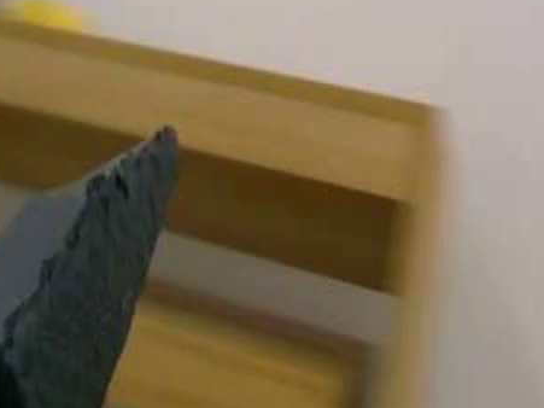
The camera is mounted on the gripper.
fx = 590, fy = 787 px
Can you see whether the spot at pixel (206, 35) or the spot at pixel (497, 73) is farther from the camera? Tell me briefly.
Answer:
The more distant is the spot at pixel (206, 35).
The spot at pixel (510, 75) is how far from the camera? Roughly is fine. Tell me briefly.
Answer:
About 43 inches.
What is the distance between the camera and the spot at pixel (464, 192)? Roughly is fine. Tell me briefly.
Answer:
Its depth is about 44 inches.
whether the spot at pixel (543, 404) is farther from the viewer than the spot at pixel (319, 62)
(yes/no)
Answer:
No
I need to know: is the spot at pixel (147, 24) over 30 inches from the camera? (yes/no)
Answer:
Yes
